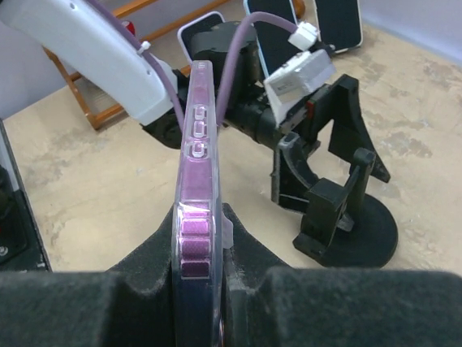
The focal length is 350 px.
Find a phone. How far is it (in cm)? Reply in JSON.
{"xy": [338, 2], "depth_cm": 59.5}
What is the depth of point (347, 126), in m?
0.384
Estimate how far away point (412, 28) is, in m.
0.638
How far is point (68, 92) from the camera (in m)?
0.754
